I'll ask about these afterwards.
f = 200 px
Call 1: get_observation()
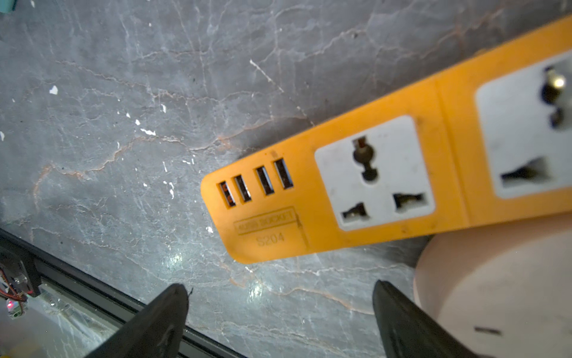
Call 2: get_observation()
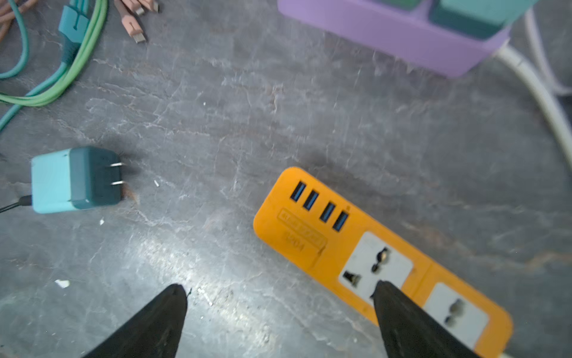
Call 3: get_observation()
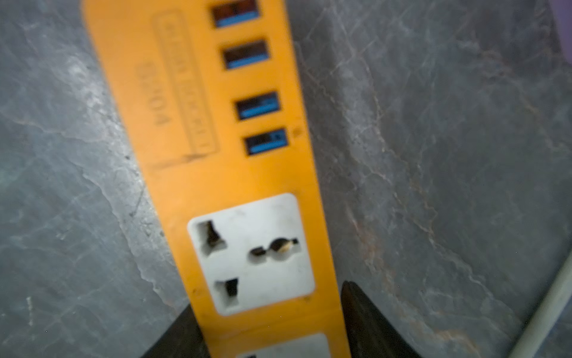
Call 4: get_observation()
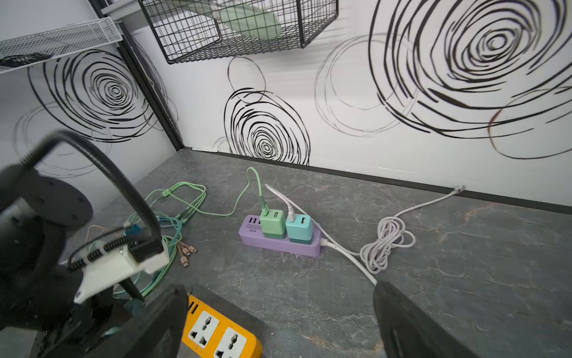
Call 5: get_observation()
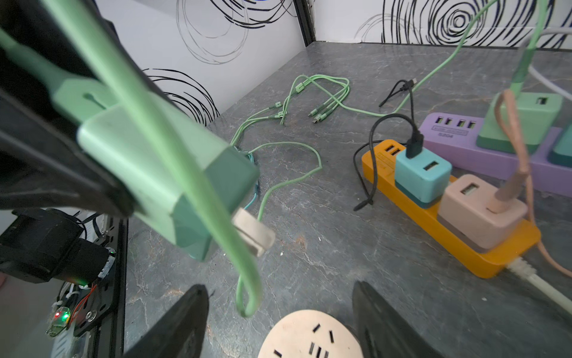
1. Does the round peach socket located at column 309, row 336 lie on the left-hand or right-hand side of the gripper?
right
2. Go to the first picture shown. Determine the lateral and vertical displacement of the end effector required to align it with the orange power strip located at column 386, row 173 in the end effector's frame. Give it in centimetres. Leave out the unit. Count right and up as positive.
+3.9, +5.7
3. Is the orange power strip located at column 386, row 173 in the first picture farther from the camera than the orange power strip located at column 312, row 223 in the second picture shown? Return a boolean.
false
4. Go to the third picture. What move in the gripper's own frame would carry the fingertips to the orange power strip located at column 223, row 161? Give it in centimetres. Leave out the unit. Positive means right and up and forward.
-1.5, +6.6, -0.9
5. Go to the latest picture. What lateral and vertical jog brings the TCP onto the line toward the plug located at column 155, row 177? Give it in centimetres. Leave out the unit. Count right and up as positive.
-3.1, +6.4
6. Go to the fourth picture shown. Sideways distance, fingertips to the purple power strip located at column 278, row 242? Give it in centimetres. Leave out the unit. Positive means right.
+0.3
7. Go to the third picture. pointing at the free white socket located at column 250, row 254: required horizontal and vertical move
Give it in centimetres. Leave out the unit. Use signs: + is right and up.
-0.8, +3.8
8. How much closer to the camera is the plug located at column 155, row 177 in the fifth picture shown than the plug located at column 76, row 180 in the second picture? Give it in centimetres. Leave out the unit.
8.6
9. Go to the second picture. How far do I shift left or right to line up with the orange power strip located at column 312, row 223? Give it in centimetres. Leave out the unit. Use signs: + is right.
+2.2
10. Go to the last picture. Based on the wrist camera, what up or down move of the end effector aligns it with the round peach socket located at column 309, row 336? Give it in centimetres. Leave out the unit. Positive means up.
-10.9
